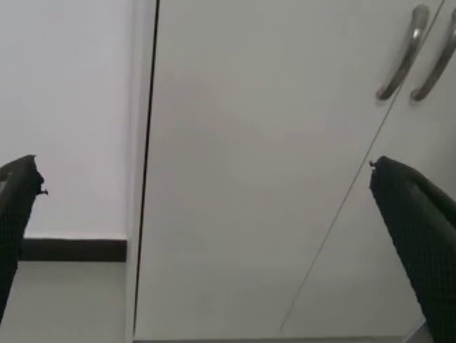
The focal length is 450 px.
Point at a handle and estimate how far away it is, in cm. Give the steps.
Position in the image: (417, 26)
Edges: (385, 99), (426, 6)
Span in the image = √((426 - 385)² + (99 - 6)²) = 102 px
Actual span ≈ 9.2 cm
Depth = focal length · actual span / span in the image = 450 · 9.2 / 102 = 40.6 cm
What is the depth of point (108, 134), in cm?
80.5
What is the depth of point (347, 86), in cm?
45.4
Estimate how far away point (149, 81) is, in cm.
41.8
